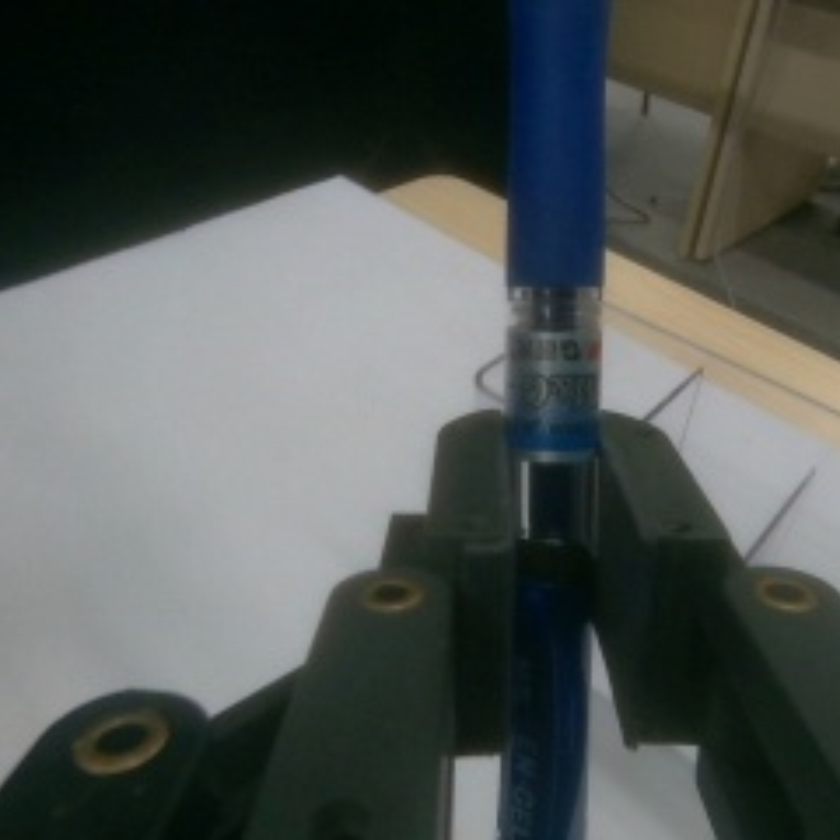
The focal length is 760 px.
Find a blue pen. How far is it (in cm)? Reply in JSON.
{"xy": [547, 250], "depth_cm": 8.9}
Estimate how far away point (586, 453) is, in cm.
9.3
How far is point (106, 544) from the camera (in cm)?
28.9
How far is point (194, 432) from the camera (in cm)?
33.7
